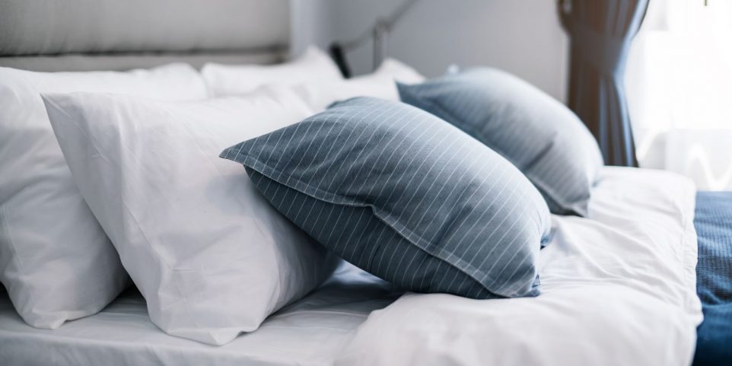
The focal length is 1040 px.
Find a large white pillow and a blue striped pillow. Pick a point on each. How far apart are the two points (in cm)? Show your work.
Large white pillow: pixel (190, 206), depth: about 147.2 cm
Blue striped pillow: pixel (403, 198), depth: about 144.0 cm
Difference across the image: about 30.0 cm
Depth difference = 147.2 - 144.0 = 3.2 cm
Total distance = sqrt(difference across the image^2 + depth difference^2) = sqrt(30.0^2 + 3.2^2) = 30.2 cm
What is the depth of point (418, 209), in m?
1.44
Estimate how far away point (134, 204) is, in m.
1.47
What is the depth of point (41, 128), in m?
1.55
